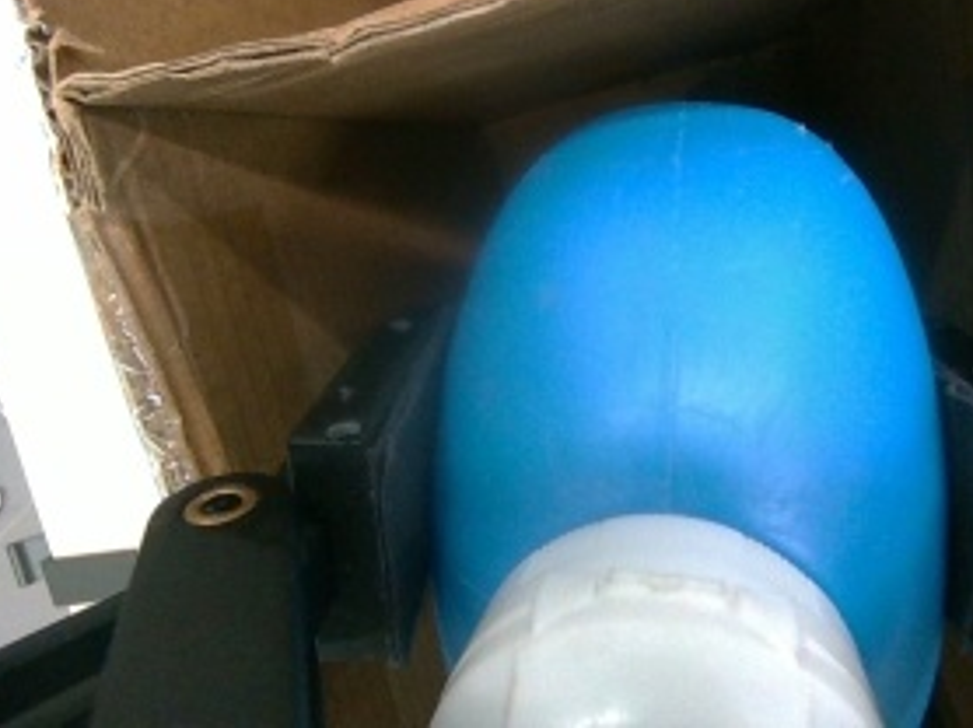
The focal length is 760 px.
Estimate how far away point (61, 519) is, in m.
0.302
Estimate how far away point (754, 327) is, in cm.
7.3
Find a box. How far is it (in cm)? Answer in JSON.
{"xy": [323, 54], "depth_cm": 6.9}
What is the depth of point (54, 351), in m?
0.286
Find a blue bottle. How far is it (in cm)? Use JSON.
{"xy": [691, 376], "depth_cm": 7.1}
